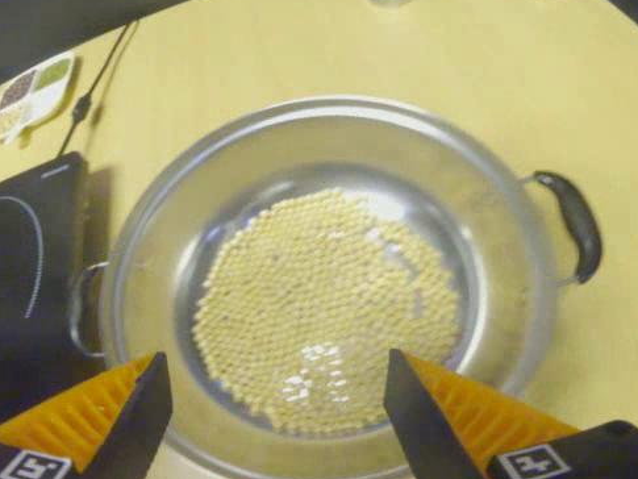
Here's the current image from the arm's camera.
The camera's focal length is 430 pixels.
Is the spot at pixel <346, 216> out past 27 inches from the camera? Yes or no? No
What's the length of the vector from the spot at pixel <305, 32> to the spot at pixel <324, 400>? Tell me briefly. approx 16.9 inches
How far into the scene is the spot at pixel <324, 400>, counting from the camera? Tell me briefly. 10.5 inches, roughly.
